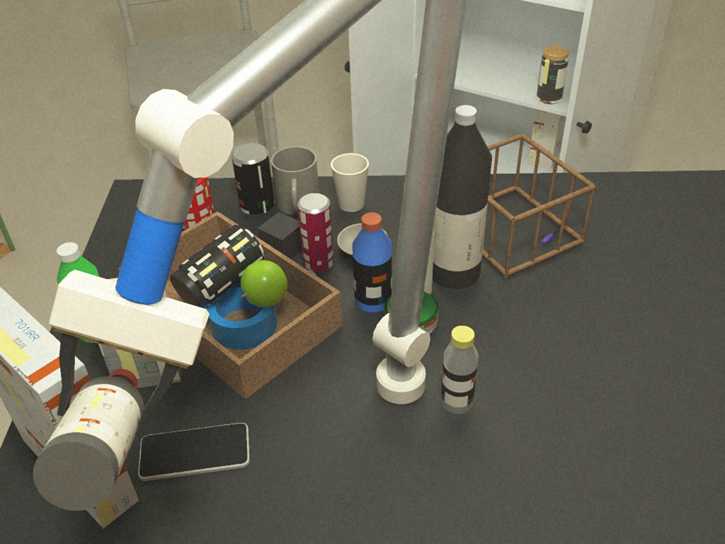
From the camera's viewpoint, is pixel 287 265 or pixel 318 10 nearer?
pixel 318 10

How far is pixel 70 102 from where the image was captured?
126.61 inches

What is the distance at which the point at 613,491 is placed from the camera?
1.000m

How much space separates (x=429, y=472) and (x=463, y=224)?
1.260ft

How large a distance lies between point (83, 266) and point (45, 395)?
0.370 metres

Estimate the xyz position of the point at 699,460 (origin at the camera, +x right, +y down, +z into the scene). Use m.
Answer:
(0.449, 0.251, 1.032)

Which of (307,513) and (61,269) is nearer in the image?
(307,513)

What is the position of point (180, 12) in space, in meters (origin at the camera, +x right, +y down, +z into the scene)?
(-0.906, -1.290, 3.854)

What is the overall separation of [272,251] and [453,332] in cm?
37.2

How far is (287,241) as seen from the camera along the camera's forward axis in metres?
1.324

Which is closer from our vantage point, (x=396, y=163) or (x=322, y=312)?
(x=322, y=312)

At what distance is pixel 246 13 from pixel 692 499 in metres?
2.116

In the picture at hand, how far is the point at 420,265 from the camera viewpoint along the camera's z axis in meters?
0.973

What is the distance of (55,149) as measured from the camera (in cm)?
295.0

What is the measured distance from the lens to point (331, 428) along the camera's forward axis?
3.565 ft

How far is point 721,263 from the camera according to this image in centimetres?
131.9

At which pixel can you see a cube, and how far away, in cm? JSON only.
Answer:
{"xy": [282, 234], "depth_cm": 131.9}

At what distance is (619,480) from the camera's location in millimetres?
1013
